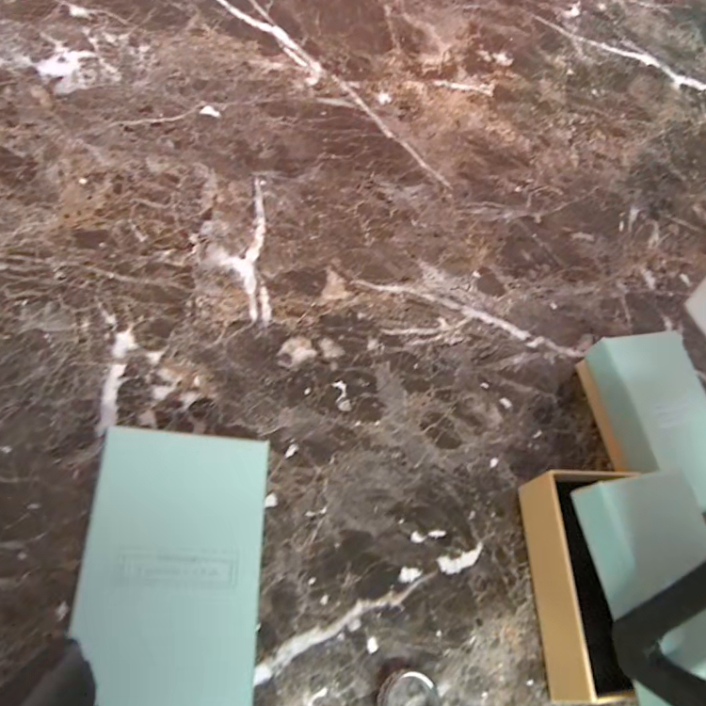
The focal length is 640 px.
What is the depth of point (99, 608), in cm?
17.6
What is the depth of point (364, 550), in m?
0.240
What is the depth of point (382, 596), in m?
0.235
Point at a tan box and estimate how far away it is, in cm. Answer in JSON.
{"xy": [589, 678], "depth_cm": 22.9}
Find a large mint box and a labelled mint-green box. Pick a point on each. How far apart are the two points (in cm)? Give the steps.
Large mint box: pixel (168, 576), depth ≈ 18.6 cm
Labelled mint-green box: pixel (639, 513), depth ≈ 24.0 cm
Difference across the image ≈ 15.9 cm
Depth difference = 24.0 − 18.6 = 5.4 cm
Straight-line distance = √(difference across the image² + depth difference²) = √(15.9² + 5.4²) = 16.8 cm
